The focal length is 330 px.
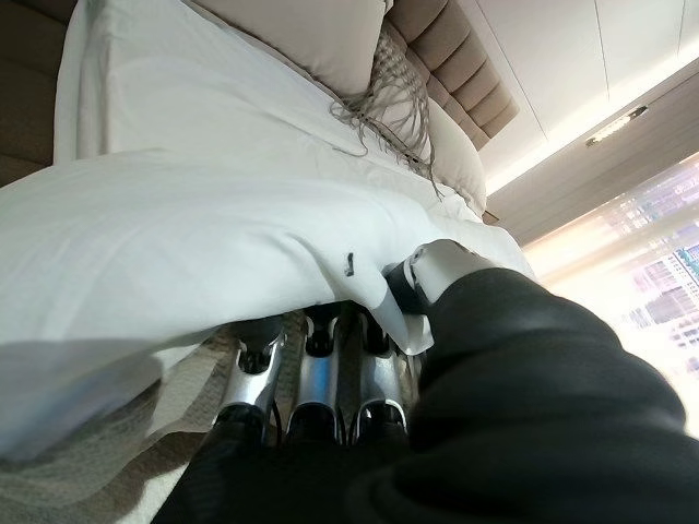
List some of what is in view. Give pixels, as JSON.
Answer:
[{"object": "cloth", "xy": [165, 228]}]

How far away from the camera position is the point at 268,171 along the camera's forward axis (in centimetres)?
53.4

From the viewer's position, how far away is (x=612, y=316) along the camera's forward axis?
2411mm

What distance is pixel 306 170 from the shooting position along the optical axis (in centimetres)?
62.0
